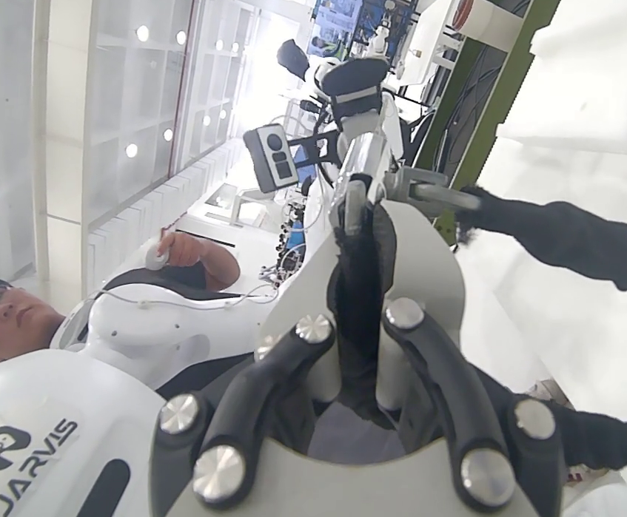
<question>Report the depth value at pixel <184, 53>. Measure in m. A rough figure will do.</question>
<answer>The camera is 6.32 meters from pixel <184, 53>.</answer>
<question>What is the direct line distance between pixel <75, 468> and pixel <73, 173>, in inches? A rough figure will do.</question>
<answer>It comes to 216 inches.</answer>
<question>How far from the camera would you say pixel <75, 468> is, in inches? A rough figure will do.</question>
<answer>Approximately 10 inches.</answer>
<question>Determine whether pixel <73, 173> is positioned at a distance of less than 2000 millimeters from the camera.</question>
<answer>Nope</answer>
